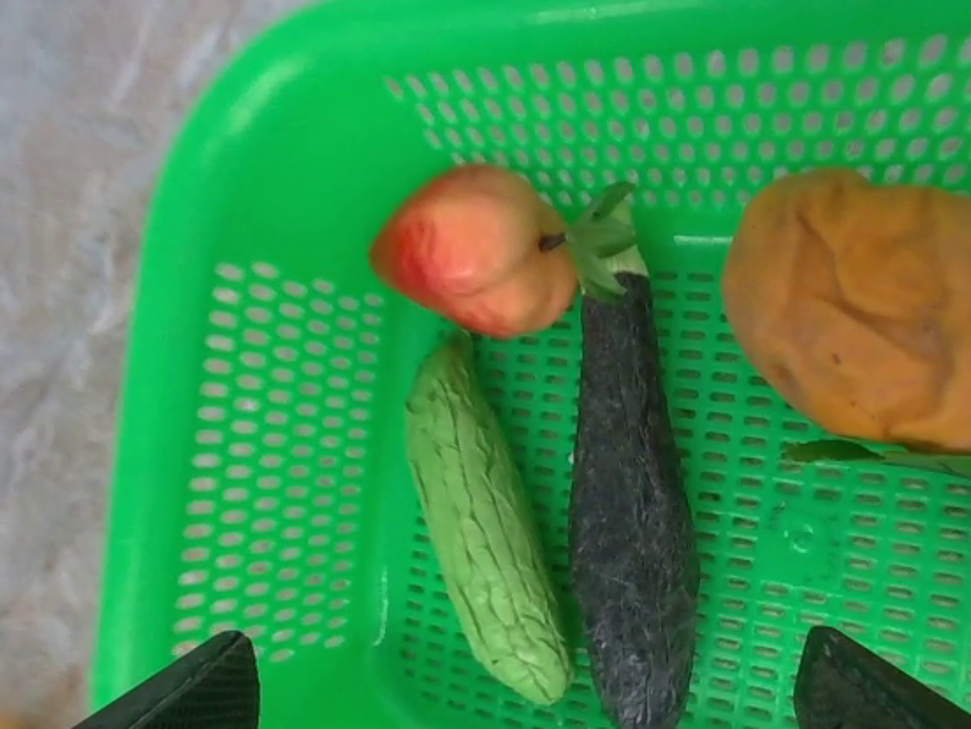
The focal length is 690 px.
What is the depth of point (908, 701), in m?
0.070
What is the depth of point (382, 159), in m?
0.221
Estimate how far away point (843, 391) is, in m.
0.167
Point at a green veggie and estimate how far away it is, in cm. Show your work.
Position in the image: (467, 478)
Edge pixels: (428, 358), (539, 704)
Size in the image = √((539 - 428)² + (704 - 358)²) = 363 px
Physical size ≈ 12.0 cm
Depth = focal length · physical size / size in the image = 690 · 12.0 / 363 = 22.8 cm
